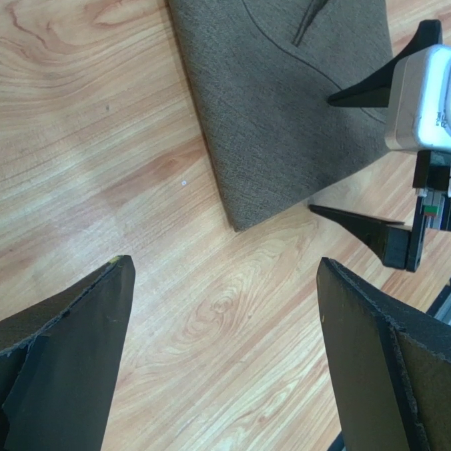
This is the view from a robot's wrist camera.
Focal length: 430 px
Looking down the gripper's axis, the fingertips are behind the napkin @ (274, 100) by nineteen centimetres.
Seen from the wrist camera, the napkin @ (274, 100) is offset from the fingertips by three centimetres right.
